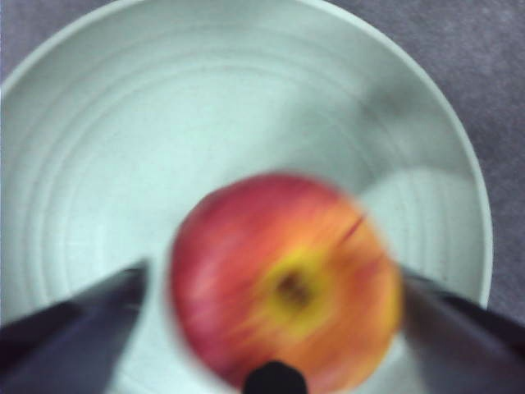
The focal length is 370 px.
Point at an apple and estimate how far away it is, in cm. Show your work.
Location: (285, 277)
Endpoints: (170, 272), (401, 292)
Apparent size = √((401 − 170)² + (292 − 272)²) = 232 px
Actual size ≈ 6.2 cm
Distance from the camera = focal length × actual size ÷ apparent size = 370 × 6.2 ÷ 232 = 9.9 cm
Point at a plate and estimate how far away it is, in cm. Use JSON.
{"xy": [157, 102], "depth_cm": 15.5}
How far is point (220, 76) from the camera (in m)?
0.16
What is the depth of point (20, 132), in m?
0.14
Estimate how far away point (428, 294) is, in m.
0.11
